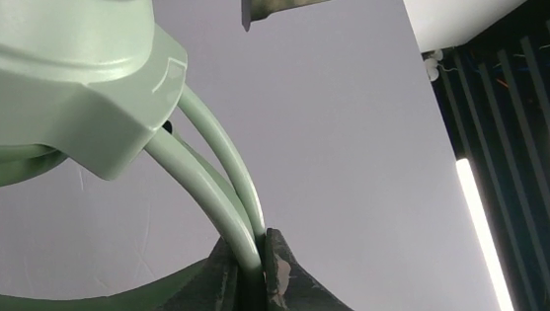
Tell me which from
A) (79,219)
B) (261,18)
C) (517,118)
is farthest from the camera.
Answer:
(517,118)

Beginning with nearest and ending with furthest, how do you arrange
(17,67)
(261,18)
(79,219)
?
(17,67), (261,18), (79,219)

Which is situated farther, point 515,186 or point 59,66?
point 515,186

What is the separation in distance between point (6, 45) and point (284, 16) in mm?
914

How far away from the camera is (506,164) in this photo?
9.111 ft

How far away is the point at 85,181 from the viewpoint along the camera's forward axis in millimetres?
781

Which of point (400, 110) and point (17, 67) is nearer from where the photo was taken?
point (17, 67)

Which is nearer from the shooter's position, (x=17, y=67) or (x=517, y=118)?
(x=17, y=67)

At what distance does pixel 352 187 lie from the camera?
87.7 cm

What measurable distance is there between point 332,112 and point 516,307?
2.457 m

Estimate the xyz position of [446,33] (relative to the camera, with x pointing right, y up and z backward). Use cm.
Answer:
(96.4, 68.5, -248.7)

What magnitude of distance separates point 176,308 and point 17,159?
0.148ft

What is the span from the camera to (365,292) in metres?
0.834

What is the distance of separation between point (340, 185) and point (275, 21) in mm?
375

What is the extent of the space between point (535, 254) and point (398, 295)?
2286 mm

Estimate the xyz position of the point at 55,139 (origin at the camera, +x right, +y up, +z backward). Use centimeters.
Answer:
(-4.5, 0.3, -8.6)

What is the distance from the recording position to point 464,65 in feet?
9.320

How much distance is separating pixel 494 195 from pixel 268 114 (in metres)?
2.455

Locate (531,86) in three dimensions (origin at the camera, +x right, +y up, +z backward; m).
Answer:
(1.508, 0.403, -2.589)

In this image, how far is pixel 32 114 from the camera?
0.080 meters

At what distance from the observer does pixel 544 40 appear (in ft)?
7.919

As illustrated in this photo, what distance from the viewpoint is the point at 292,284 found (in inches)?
3.78

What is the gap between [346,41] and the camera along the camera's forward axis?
953 millimetres
